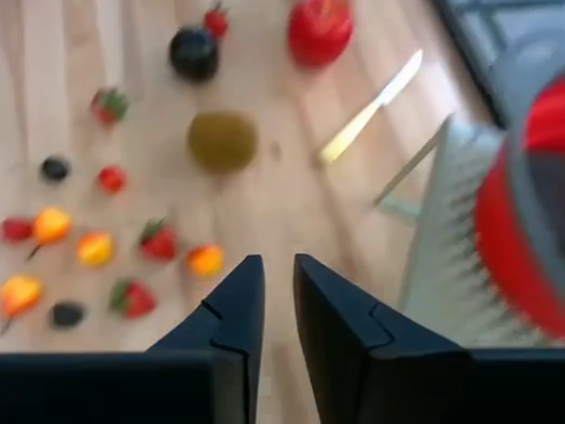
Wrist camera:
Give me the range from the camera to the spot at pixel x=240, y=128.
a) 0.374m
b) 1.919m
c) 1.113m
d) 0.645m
a
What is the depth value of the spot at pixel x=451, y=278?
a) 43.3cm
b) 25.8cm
b
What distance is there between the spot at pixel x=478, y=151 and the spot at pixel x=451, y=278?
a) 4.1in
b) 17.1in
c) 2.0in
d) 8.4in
a
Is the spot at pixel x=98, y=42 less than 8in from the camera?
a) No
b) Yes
a
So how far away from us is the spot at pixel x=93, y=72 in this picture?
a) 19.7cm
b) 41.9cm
b
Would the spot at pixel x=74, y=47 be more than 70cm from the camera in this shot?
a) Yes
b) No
b
